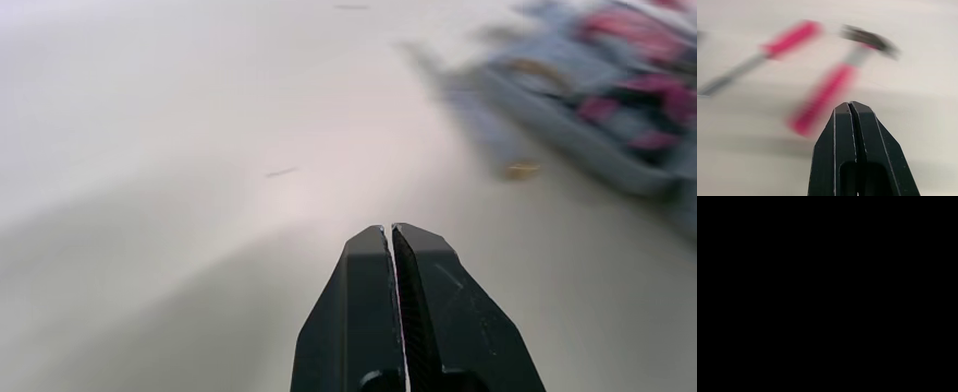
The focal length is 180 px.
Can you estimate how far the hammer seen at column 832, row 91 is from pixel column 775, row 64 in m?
0.081 meters
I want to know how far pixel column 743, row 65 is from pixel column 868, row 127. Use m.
0.195 meters
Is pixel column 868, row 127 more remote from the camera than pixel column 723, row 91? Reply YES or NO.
NO
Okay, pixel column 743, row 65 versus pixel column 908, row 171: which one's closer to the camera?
Pixel column 908, row 171
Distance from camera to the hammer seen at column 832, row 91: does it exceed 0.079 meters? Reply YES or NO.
YES
